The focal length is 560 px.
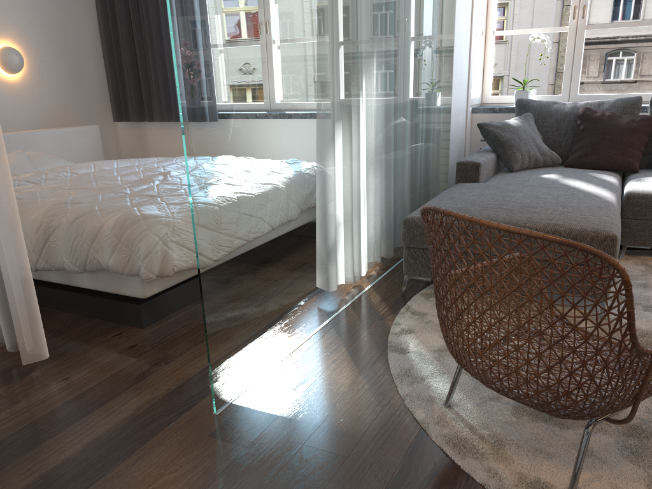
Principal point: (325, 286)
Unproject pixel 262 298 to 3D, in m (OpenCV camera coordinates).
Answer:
(-0.23, 0.04, 2.07)

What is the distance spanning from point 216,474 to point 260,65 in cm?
130

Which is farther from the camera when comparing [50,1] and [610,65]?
[610,65]

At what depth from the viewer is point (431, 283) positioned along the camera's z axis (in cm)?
305

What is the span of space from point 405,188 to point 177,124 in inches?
107

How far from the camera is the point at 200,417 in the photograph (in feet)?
6.20

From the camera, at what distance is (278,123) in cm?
202

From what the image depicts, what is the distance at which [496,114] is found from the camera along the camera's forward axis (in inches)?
176

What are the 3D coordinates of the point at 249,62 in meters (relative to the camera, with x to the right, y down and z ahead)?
(-0.25, -0.73, 1.82)

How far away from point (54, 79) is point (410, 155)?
132 inches

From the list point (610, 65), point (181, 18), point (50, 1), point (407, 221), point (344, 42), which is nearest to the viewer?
point (181, 18)

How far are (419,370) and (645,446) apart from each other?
759 mm

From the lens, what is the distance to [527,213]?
265cm

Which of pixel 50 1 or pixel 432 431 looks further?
pixel 50 1

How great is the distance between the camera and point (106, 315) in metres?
2.68

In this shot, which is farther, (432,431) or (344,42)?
(344,42)

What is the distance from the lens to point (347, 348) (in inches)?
92.1

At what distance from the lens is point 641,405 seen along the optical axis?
1850 mm

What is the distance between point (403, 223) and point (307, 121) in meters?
0.81

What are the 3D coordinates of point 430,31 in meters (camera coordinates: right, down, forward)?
(0.62, -1.53, 3.38)

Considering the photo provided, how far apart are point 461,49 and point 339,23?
2.05m

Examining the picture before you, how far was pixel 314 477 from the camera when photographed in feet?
5.19

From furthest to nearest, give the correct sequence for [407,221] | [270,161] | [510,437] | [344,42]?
[407,221], [344,42], [270,161], [510,437]
